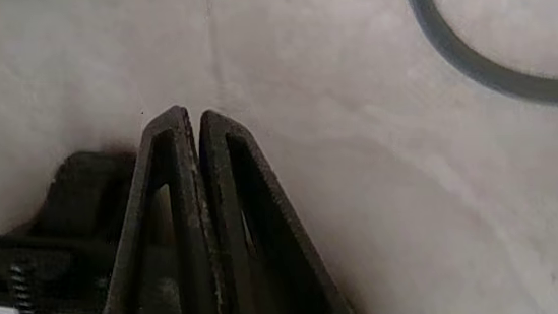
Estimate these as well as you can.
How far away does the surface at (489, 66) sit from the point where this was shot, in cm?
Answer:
54.9 cm
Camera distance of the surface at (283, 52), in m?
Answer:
0.571 m
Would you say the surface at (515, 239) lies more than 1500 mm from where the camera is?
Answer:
no
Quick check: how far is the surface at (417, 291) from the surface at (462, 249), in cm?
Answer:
6.6 cm
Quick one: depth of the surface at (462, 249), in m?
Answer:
0.642 m
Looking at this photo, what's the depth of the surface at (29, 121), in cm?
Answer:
65.9 cm
